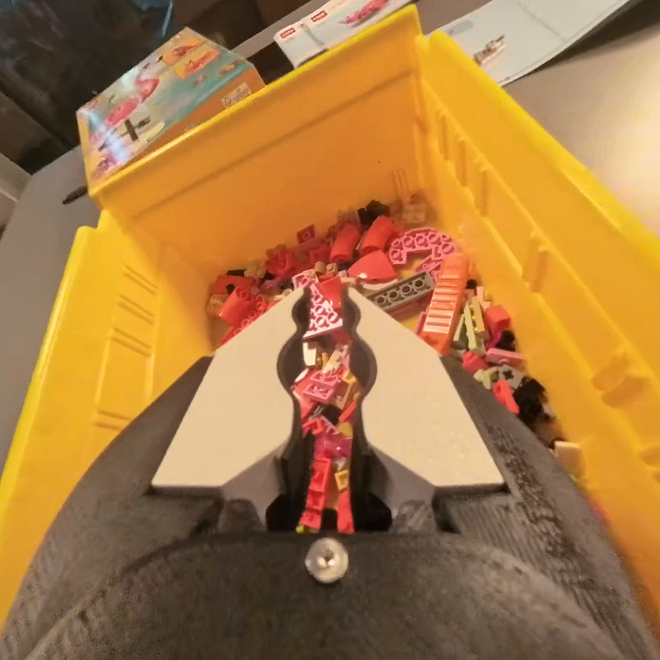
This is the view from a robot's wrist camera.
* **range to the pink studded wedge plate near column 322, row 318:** 8.2 inches
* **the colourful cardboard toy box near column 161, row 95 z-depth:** 14.1 inches
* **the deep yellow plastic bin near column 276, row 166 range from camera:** 8.6 inches
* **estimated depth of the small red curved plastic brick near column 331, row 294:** 8.5 inches
